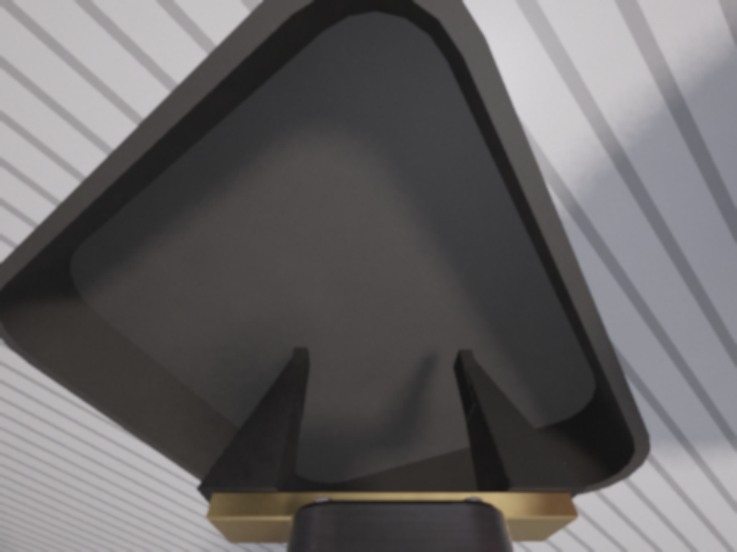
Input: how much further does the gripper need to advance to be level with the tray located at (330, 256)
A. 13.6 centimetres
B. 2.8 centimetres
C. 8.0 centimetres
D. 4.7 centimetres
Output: B
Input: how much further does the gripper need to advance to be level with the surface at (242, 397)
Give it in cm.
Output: 1.8 centimetres
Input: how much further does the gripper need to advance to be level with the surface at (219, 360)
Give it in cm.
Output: 2.4 centimetres
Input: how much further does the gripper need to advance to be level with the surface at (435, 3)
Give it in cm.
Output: 0.6 centimetres
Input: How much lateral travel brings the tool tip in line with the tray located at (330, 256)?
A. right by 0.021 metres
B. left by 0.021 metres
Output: B
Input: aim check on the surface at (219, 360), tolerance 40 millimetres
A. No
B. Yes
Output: A
